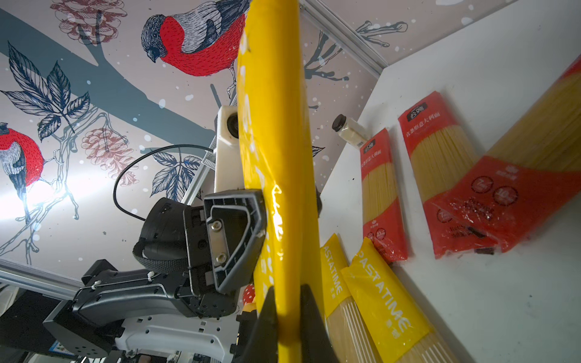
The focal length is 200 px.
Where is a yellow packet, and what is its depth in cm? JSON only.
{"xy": [396, 322], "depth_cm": 27.0}
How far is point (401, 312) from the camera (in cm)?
27.1
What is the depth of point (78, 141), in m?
0.557
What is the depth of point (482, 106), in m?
0.325
